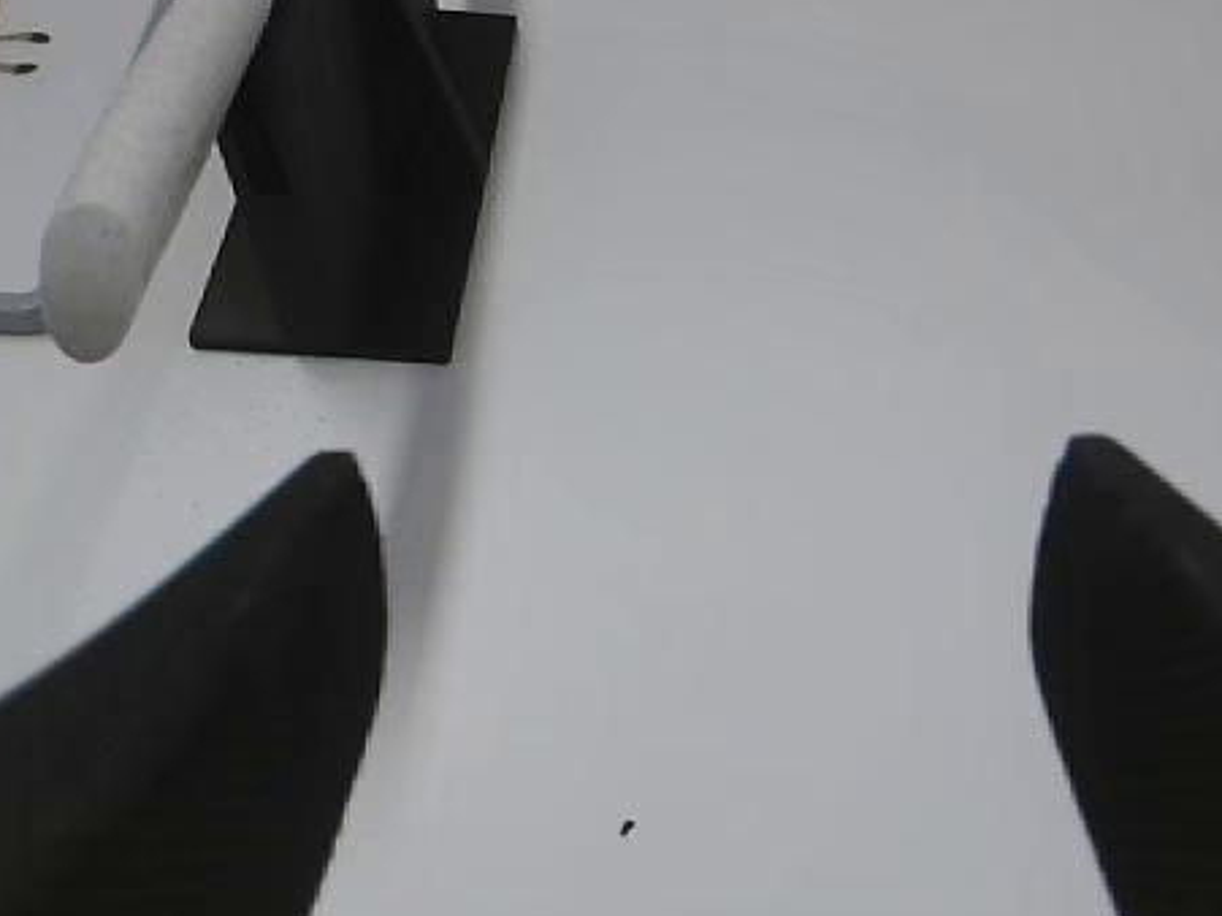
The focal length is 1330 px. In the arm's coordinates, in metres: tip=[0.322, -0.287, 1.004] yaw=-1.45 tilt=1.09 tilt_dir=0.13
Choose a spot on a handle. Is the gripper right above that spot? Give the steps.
Handle: pixel (120, 204)
Going straight down, the gripper lands: below the image
Offset right in the image ≈ -0.109 m
Offset up in the image ≈ 0.110 m
Image right, in the arm's axes = (cos(yaw), sin(yaw)) = (cos(-1.45), sin(-1.45)) = (0.121, -0.993)
Image up, in the arm's axes = (-sin(yaw), cos(yaw)) = (0.993, 0.121)
Move = offset right * image right + offset up * image up = -0.109 * (0.121, -0.993) + 0.110 * (0.993, 0.121) = (0.096, 0.122) m
New position = tip + move = (0.322, -0.287) + (0.096, 0.122) = (0.418, -0.165) m
Length of the move = sqrt(0.096^2 + 0.122^2) = 0.155 m
Lined up (within 0.02 m)? 0.155 >= 0.02, so no
